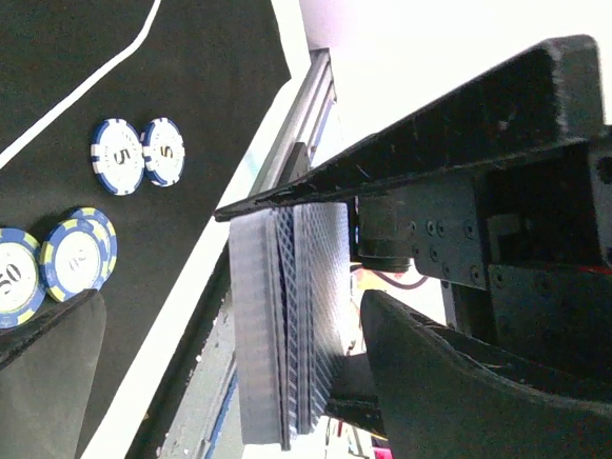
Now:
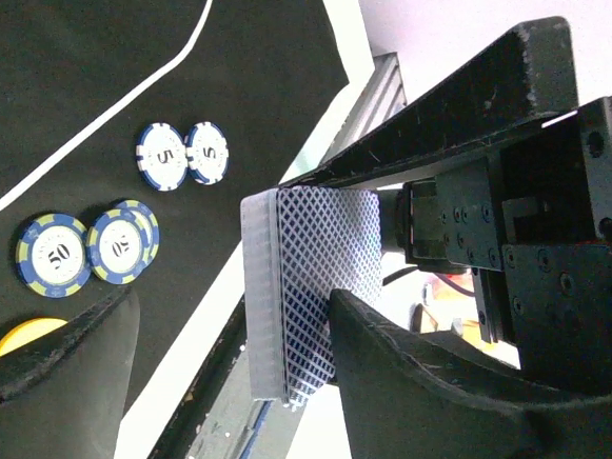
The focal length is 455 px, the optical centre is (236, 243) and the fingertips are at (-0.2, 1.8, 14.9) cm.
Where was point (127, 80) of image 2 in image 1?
[80, 70]
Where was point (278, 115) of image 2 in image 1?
[228, 111]
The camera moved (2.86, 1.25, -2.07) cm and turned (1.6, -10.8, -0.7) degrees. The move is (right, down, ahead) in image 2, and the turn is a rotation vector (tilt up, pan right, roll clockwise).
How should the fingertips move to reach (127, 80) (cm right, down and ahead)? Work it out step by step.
In image 1: (80, 70)
Lens distortion: small
Corrected for the turn = (80, 70) rotated by (-1.6, 10.8, 0.7) degrees = (174, 90)
Shift in x = 174 - 127 = 47 px
Pixels from centre = 174 - 236 = -62 px
Depth = (focal length * move right - pixels from centre * move ahead) / shift = (455 * 2.86 - (-62) * (-2.07)) / 47 = (1301.3 - 128.34) / 47 = 1172.96 / 47 = 25.0 cm
Right of the camera = (x - centre x) * depth / focal length = (127 - 236) * 25.0 / 455 = -6.0 cm
Down from the camera = (y - centre y) * depth / focal length = (80 - 243) * 25.0 / 455 = -9.0 cm
From the fingertips = (right, down, depth) - fingertips = (-6.0, -9.0, 25.0) - (-0.2, 1.8, 14.9) = (-5.8, -10.8, 10.1) cm
Is that point where the fingertips would close? no
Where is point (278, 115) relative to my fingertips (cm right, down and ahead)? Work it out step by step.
In image 1: (228, 111)
Lens distortion: small
Corrected for the turn = (228, 111) rotated by (-1.6, 10.8, 0.7) degrees = (316, 123)
Shift in x = 316 - 278 = 38 px
Pixels from centre = 316 - 236 = 80 px
Depth = (focal length * move right - pixels from centre * move ahead) / shift = (455 * 2.86 - 80 * (-2.07)) / 38 = (1301.3 - (-165.6)) / 38 = 1466.9 / 38 = 38.6 cm
Right of the camera = (x - centre x) * depth / focal length = (278 - 236) * 38.6 / 455 = 3.6 cm
Down from the camera = (y - centre y) * depth / focal length = (115 - 243) * 38.6 / 455 = -10.9 cm
From the fingertips = (right, down, depth) - fingertips = (3.6, -10.9, 38.6) - (-0.2, 1.8, 14.9) = (3.8, -12.7, 23.7) cm
Is that point where the fingertips would close? no
